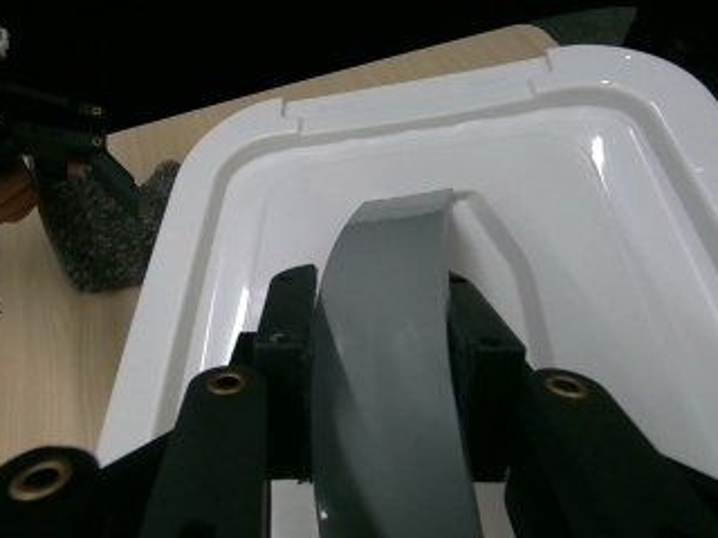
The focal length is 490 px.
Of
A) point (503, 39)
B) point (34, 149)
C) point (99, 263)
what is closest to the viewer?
point (34, 149)

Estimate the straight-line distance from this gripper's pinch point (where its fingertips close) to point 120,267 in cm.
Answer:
31.2

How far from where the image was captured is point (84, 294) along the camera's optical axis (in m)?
0.38

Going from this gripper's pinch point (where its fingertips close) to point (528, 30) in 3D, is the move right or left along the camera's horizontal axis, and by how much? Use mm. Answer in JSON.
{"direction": "right", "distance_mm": 190}

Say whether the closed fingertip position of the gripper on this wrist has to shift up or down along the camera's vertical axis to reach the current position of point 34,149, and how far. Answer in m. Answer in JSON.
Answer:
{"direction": "up", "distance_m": 0.076}

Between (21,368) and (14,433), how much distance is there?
0.05 meters

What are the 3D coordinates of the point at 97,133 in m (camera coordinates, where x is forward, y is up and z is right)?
(0.282, 0.082, -0.158)

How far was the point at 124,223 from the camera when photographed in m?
0.35

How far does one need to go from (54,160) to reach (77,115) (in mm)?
30

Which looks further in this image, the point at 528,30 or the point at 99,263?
the point at 528,30

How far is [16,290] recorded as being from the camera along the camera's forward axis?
37.9cm

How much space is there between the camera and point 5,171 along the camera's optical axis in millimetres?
277

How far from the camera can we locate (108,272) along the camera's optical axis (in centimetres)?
36.4

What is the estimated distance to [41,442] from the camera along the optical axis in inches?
12.25

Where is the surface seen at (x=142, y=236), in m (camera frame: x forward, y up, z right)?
(0.353, 0.024, -0.163)

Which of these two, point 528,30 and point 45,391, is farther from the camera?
point 528,30

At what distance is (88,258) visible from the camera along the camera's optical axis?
35.5cm

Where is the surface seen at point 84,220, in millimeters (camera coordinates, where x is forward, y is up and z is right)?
(344, 36, -204)

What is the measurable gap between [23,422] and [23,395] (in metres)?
0.02

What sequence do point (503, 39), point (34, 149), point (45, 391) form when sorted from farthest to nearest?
1. point (503, 39)
2. point (45, 391)
3. point (34, 149)

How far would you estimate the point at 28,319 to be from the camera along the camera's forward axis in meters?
0.36

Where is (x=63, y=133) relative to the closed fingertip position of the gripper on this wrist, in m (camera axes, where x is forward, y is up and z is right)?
(0.156, 0.086, -0.171)

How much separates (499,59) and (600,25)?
146.9cm

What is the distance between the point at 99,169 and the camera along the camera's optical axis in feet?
0.91

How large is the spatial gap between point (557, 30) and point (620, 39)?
19.5 cm

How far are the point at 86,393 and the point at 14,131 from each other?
0.595 feet

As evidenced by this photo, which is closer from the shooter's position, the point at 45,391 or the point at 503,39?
the point at 45,391
